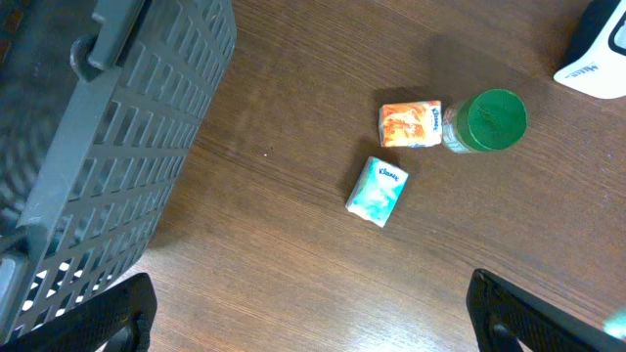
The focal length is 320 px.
the crinkled packet at <375, 196> forward offset from the gripper tips along the approach axis: 27.1 cm
approach-axis distance from the jaw tips to the grey basket at <85, 197>: 10.0 cm
sideways move to the grey basket at <85, 197>: 14.2 cm left
